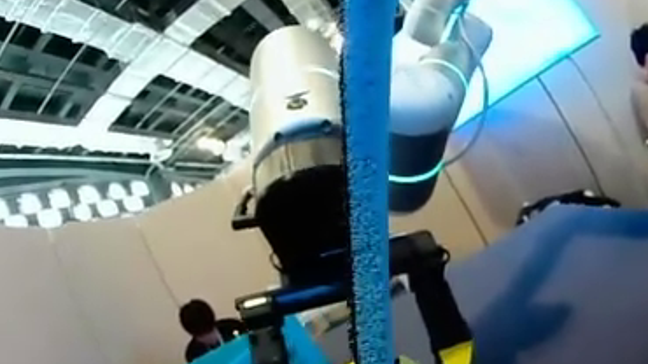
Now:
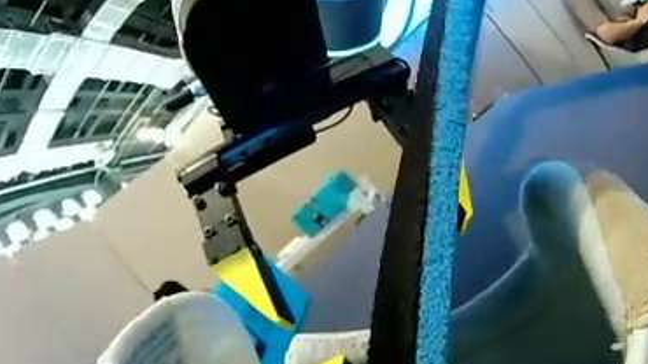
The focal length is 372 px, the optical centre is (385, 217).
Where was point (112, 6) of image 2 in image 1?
[198, 12]
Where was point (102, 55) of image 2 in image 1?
[179, 57]
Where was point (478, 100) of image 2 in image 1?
[530, 190]
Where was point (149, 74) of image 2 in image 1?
[221, 87]
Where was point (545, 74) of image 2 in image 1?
[600, 169]
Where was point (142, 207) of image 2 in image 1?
[187, 220]
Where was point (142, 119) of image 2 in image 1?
[205, 128]
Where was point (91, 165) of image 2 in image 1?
[146, 158]
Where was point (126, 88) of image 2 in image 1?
[196, 94]
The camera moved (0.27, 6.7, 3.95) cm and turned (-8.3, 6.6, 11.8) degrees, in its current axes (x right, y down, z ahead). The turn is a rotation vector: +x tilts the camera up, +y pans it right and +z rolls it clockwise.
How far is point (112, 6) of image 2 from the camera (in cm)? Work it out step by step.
Match in image 1: (198, 12)
Lens distortion: too large to triangulate
Estimated depth: about 337.9 cm
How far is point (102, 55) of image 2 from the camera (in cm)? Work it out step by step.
Match in image 1: (179, 57)
Lens distortion: too large to triangulate
Estimated depth: about 385.6 cm
